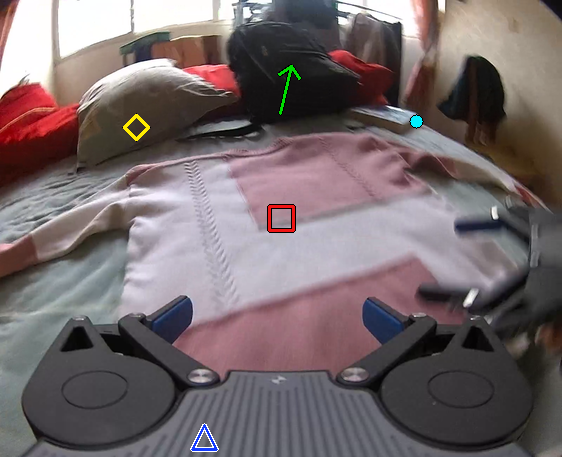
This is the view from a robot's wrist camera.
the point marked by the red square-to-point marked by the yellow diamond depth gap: 23 centimetres
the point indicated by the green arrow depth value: 57 centimetres
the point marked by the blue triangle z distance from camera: 4 centimetres
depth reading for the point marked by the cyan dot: 79 centimetres
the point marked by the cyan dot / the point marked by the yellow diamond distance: 90 centimetres
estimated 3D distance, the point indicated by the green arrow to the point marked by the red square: 49 centimetres
